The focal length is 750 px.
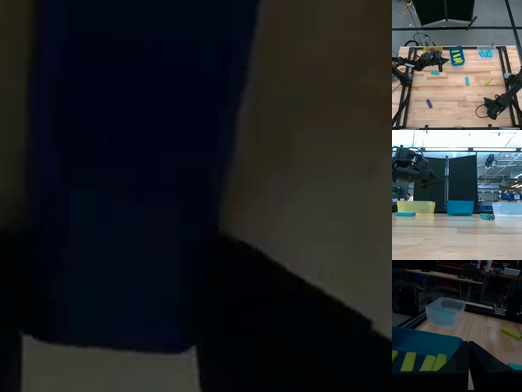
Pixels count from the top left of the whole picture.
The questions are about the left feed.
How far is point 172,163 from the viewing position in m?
0.09

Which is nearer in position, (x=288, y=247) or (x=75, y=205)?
(x=75, y=205)

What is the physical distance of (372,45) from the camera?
9.7cm

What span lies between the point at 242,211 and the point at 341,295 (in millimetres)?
21

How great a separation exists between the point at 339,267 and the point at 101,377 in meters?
0.04

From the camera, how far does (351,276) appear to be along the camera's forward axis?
11.5cm

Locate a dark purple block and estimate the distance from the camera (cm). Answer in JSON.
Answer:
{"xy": [154, 54], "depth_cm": 8.2}

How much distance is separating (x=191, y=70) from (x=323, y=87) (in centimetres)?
2.2

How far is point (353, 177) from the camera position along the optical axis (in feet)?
0.35

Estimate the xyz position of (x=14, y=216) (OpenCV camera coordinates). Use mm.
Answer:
(-25, 3, 103)

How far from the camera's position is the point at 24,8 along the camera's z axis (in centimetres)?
8.9

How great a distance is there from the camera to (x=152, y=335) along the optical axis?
3.92 inches

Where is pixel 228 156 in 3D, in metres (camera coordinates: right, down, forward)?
(0.003, -0.005, 0.091)

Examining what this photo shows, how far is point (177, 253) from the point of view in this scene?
0.309 feet

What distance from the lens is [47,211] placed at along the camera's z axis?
0.297 ft

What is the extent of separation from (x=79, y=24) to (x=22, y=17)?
0.01 m
